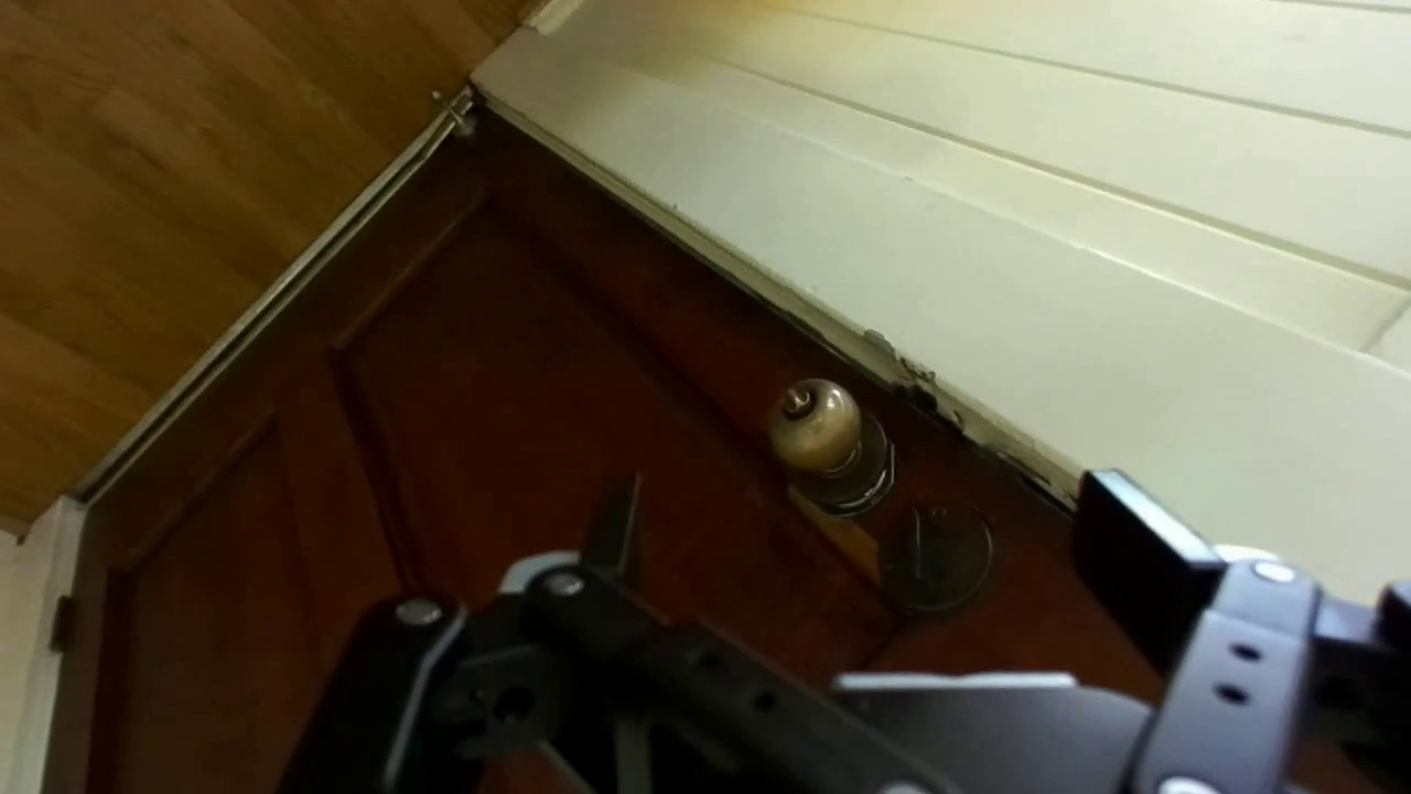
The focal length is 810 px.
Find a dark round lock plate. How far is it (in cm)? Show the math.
Pixel: (938, 553)
Edges: (879, 561), (991, 561)
Apparent size = 991 - 879 = 112 px
Real size ≈ 6.0 cm
Depth = focal length * real size / apparent size = 810 * 6.0 / 112 = 43.4 cm
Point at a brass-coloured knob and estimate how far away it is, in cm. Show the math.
Pixel: (816, 420)
Edges: (805, 471), (827, 380)
Apparent size = sqrt((827 - 805)^2 + (471 - 380)^2) = 94 px
Real size ≈ 5.2 cm
Depth = focal length * real size / apparent size = 810 * 5.2 / 94 = 44.8 cm
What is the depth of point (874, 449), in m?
0.476
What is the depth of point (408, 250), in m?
1.066
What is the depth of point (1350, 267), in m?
0.386
